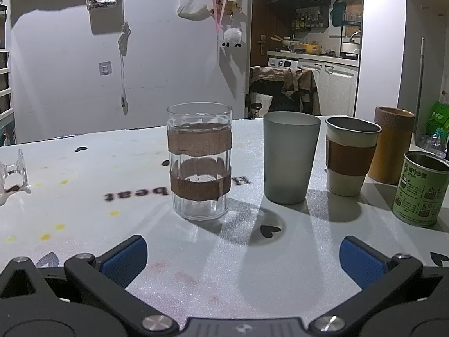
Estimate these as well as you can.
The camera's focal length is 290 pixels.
### Cropping steadily from the right border, which object starts losing pixels first: the grey tumbler or the brown cylinder at (397,122)?
(a) the brown cylinder (b) the grey tumbler
(a)

### Someone faces the lens and wants the grey tumbler. Starting from the brown cylinder at (397,122), which way should they reach, their right or left?
(a) right (b) left
(a)

### If this picture were projected onto a translucent screen, which side would the white cup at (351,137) be on for someone watching from behind it: left or right?
(a) left (b) right
(a)

